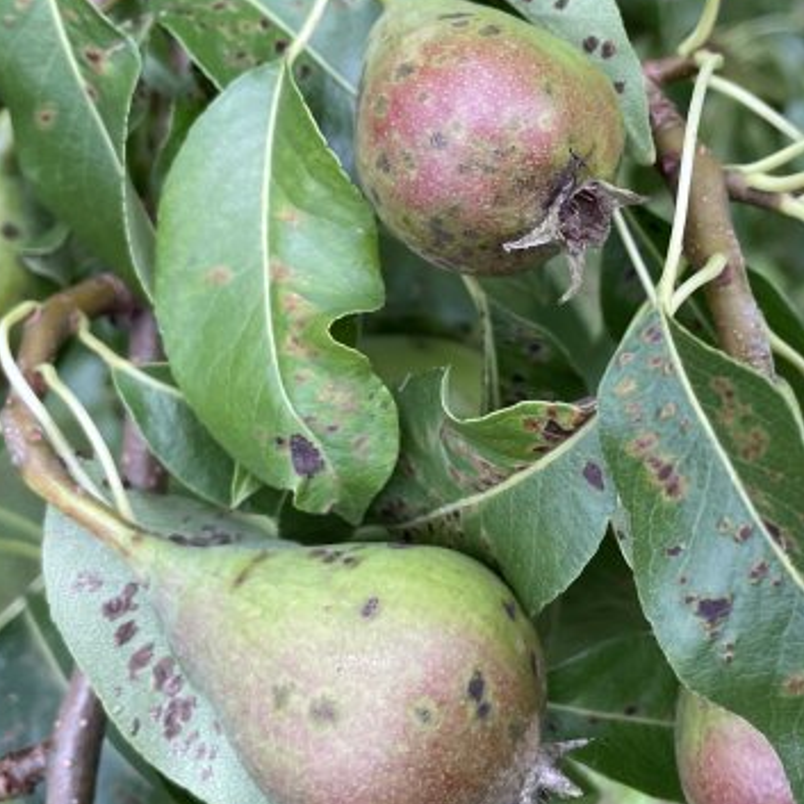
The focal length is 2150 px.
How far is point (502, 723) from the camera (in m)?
0.267
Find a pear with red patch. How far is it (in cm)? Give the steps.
Pixel: (486, 137)
Opposite edges: (381, 19), (586, 249)
Apparent size = √((586 - 381)² + (249 - 19)²) = 308 px
Actual size ≈ 3.9 cm
Distance from the camera = focal length · actual size / apparent size = 2150 · 3.9 / 308 = 27.2 cm
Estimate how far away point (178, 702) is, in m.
0.283
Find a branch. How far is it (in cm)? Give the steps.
Pixel: (709, 226)
Opposite edges: (652, 62), (761, 374)
Apparent size = √((761 - 652)² + (374 - 62)²) = 330 px
Actual size ≈ 4.4 cm
Distance from the camera = focal length · actual size / apparent size = 2150 · 4.4 / 330 = 28.7 cm
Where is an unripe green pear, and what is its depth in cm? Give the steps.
Pixel: (363, 682)
Opposite edges: (130, 559), (572, 791)
Apparent size = √((572 - 130)² + (791 - 559)²) = 499 px
Actual size ≈ 6.2 cm
Distance from the camera = focal length · actual size / apparent size = 2150 · 6.2 / 499 = 26.7 cm
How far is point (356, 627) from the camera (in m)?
0.266
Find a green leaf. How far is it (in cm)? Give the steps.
Pixel: (274, 297)
Opposite edges: (233, 83), (320, 511)
Apparent size = √((320 - 233)² + (511 - 83)²) = 437 px
Actual size ≈ 5.8 cm
Distance from the camera = focal length · actual size / apparent size = 2150 · 5.8 / 437 = 28.5 cm
